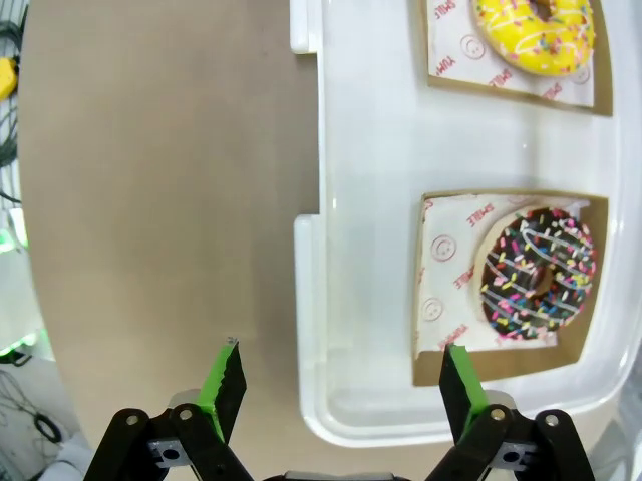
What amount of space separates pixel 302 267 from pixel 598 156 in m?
0.240

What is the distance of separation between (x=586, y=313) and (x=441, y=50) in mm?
214

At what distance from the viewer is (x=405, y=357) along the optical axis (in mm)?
260

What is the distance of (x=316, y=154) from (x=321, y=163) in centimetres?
2.4

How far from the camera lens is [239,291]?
0.847 feet

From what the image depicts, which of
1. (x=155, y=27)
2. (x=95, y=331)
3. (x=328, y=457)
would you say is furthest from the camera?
(x=328, y=457)

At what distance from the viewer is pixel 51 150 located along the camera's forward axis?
0.768 ft

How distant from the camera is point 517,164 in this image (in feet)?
0.727

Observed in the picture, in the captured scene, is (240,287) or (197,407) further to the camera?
(240,287)

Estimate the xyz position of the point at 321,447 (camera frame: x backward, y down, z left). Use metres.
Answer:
(-0.295, 0.178, 0.000)

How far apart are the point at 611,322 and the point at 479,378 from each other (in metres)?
0.150

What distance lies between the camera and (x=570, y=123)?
0.211 m

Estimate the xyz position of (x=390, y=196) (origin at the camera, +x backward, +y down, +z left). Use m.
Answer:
(-0.230, -0.034, -0.044)

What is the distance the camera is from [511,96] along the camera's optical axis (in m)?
0.206

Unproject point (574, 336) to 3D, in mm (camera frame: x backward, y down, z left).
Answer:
(-230, 67, -197)

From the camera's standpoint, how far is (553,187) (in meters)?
0.225

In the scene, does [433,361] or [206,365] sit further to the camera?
[206,365]

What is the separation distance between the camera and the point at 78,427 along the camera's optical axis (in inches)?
57.44

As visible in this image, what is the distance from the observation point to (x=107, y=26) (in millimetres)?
208

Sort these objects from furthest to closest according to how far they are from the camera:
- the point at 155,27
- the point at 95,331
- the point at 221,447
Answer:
the point at 95,331
the point at 155,27
the point at 221,447

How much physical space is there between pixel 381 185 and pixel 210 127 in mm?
121

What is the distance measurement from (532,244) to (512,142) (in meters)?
0.072

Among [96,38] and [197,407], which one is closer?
[197,407]
